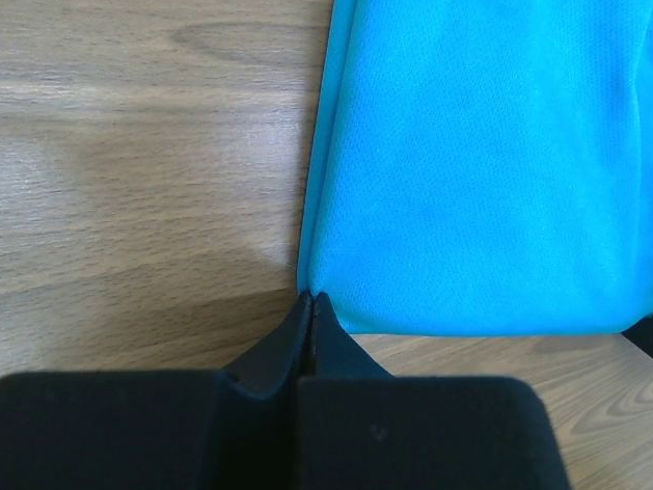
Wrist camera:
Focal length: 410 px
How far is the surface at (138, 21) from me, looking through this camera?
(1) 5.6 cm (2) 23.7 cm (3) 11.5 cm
(3)
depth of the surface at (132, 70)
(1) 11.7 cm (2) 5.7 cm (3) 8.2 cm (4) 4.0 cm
(1)
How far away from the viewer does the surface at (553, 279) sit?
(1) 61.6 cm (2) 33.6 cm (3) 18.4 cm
(3)
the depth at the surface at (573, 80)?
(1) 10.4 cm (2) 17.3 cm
(2)
